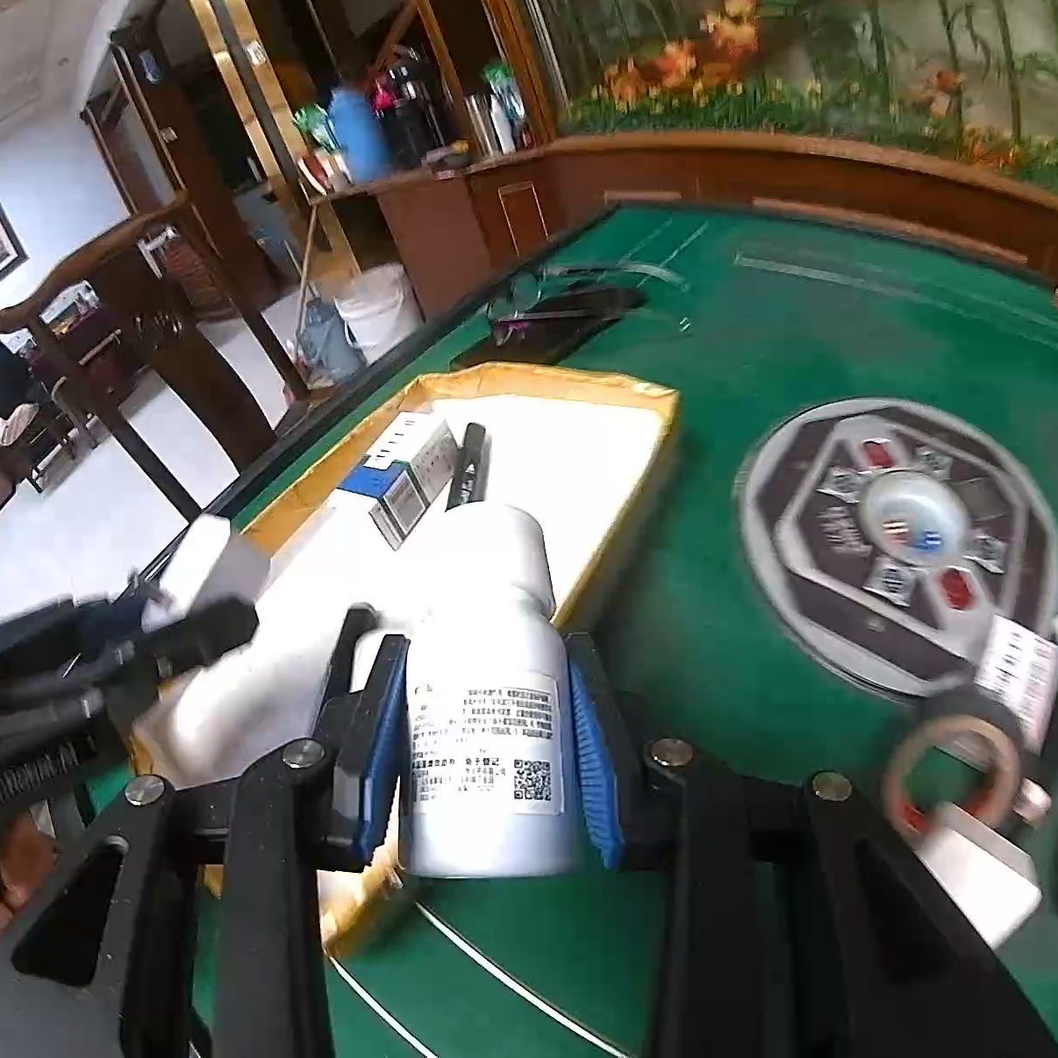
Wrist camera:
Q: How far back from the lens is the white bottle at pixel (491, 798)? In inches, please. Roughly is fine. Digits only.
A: 3
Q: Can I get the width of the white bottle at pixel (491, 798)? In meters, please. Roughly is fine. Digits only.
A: 0.03
